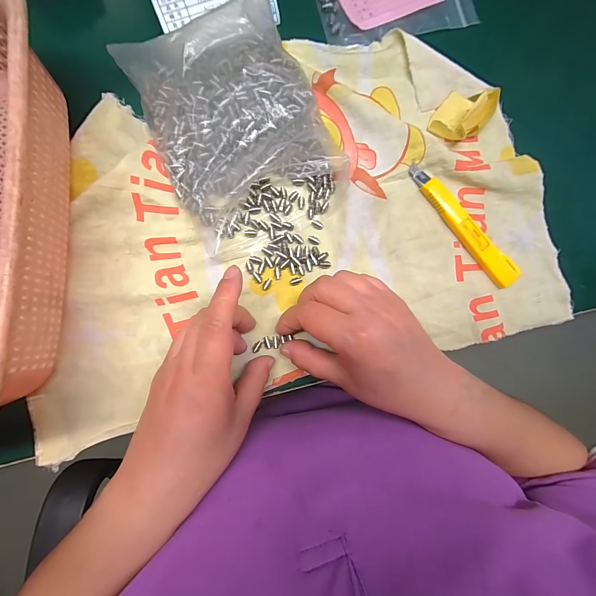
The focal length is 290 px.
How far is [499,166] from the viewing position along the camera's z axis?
25.9 centimetres

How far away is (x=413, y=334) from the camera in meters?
0.20

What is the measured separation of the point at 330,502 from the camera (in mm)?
179

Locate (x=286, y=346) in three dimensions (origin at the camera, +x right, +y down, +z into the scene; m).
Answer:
(-0.009, 0.038, 0.226)

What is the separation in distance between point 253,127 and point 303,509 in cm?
27.9

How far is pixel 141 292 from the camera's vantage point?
23.0 cm

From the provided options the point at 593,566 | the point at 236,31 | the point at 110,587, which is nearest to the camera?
the point at 593,566

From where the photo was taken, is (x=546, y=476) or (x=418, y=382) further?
(x=546, y=476)

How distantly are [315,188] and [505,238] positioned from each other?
18.0 centimetres

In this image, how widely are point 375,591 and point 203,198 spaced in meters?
0.28

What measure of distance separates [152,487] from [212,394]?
0.203ft

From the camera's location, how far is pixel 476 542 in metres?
0.16

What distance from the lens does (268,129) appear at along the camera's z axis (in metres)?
0.24

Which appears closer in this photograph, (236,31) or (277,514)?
(277,514)

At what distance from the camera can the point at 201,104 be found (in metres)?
0.24

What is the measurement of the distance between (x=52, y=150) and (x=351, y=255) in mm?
230

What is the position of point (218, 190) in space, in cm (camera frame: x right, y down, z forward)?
(-6.7, -9.0, 24.4)

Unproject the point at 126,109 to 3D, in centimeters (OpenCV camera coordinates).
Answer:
(-14.2, -15.6, 24.0)

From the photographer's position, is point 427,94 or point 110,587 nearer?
point 110,587

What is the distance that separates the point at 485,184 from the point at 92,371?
367mm

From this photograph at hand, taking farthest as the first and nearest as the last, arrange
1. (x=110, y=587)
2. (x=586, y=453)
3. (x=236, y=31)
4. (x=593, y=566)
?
(x=586, y=453)
(x=236, y=31)
(x=110, y=587)
(x=593, y=566)

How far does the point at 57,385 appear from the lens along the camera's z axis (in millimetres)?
223

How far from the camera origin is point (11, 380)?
0.17m
